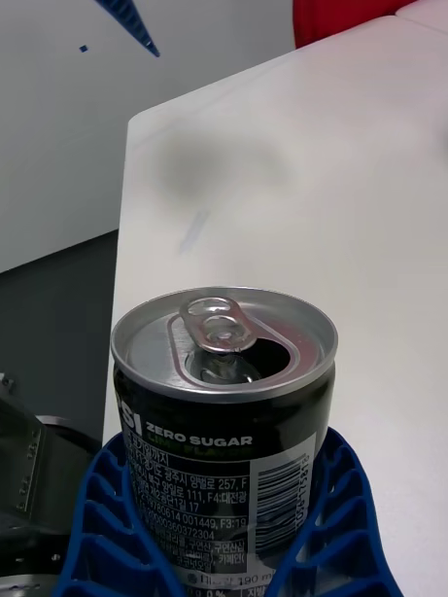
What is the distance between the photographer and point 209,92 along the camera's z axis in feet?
2.632

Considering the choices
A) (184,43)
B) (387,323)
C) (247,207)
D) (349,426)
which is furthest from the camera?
(184,43)

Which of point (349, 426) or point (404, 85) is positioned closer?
point (349, 426)

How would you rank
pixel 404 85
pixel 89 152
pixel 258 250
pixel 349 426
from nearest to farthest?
1. pixel 349 426
2. pixel 258 250
3. pixel 404 85
4. pixel 89 152

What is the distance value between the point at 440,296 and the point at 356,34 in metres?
0.761

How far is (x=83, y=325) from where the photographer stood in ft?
4.814

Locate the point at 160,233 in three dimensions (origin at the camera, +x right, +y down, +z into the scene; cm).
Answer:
(-7.9, -8.1, 48.1)

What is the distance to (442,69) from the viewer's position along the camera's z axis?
0.600 meters

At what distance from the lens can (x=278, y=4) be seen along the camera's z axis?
51.59 inches

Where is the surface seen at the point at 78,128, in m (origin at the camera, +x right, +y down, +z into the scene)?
(-0.536, -0.624, 1.402)

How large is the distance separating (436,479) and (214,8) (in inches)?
59.27

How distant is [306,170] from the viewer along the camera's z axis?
505 mm

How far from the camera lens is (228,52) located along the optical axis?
1373mm

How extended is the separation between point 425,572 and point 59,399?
1259 millimetres

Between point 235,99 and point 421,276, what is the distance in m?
0.564

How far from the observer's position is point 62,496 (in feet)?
1.301

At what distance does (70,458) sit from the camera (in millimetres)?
431

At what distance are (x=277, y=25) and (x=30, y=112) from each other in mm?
920

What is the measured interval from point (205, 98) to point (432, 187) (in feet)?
1.765

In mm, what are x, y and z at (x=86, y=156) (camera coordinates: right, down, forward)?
(-533, -550, 1474)

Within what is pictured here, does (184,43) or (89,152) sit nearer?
(184,43)

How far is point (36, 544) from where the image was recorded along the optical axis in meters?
0.363
